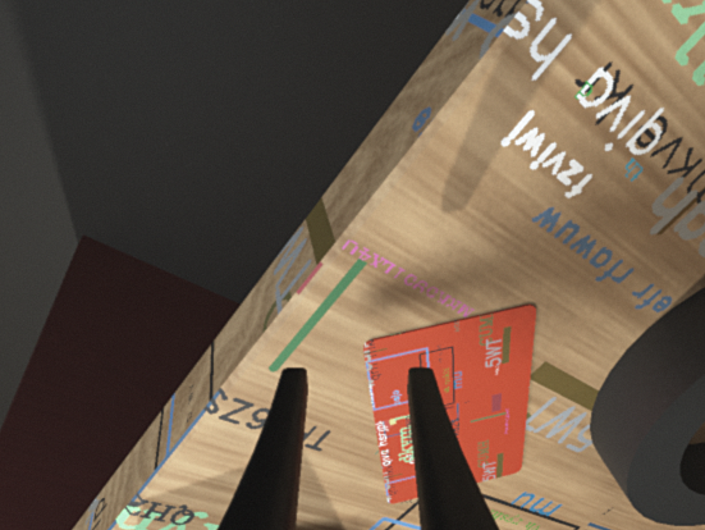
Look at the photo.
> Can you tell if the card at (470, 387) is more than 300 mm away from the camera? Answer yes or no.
No.
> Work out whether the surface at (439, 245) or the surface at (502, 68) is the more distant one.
The farther one is the surface at (439, 245).
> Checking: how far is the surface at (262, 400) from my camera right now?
Around 167 mm.
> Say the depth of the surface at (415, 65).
The camera is 855 mm from the surface at (415, 65).
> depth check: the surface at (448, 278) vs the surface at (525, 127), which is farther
Farther: the surface at (448, 278)
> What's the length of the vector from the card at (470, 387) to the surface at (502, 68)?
102 mm
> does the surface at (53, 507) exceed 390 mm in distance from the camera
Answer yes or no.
Yes.
